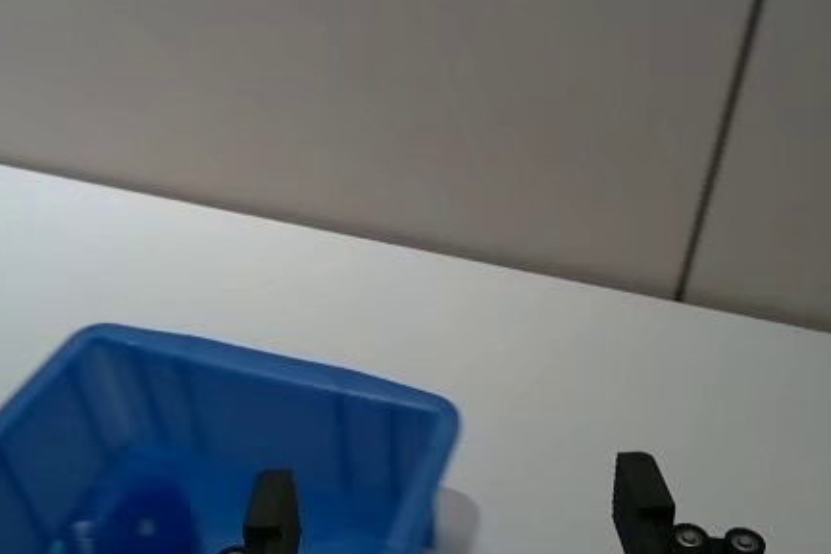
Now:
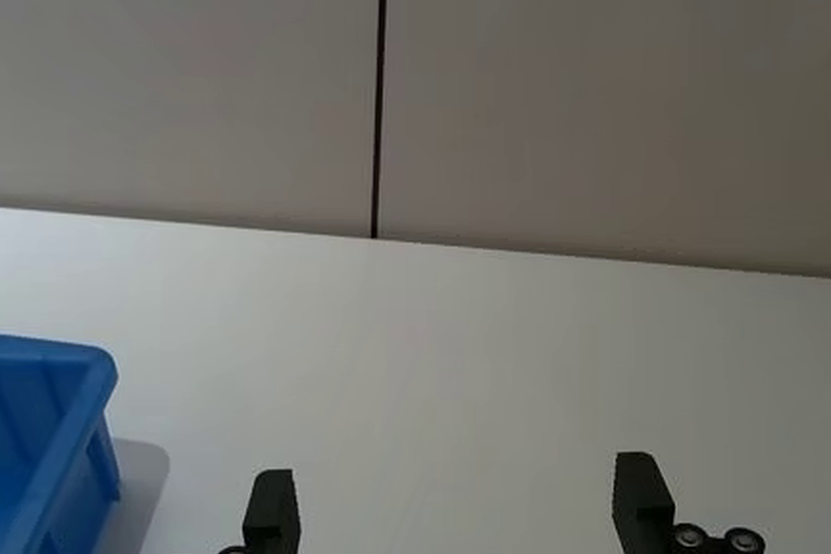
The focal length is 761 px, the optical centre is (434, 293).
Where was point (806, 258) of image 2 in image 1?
out of view
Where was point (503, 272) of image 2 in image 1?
[829, 355]
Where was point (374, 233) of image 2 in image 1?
[681, 294]
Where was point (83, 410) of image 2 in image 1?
[434, 458]
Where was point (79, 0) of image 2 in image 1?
[430, 43]
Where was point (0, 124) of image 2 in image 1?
[333, 153]
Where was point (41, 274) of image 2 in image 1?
[355, 299]
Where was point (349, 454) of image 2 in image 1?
hidden
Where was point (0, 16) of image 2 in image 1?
[354, 54]
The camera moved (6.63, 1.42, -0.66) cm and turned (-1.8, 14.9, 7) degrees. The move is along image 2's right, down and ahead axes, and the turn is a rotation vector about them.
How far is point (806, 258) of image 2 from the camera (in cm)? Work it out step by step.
In image 1: out of view, so can't triangulate
Estimated depth ≈ 50.6 cm
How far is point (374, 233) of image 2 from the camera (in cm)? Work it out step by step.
In image 1: (681, 294)
Lens distortion: small
With the camera's turn undone = (681, 294) rotated by (1.8, -14.9, -7) degrees = (473, 254)
Disparity in x = 473 − 374 = 99 px
Pixels from centre = 473 − 434 = 39 px
Depth = (focal length × move right − pixels from centre × move ahead) ÷ disparity = (761 × 6.63 − 39 × (-0.66)) ÷ 99 = (5045.43 − (-25.74)) ÷ 99 = 5071.17 ÷ 99 = 51.2 cm
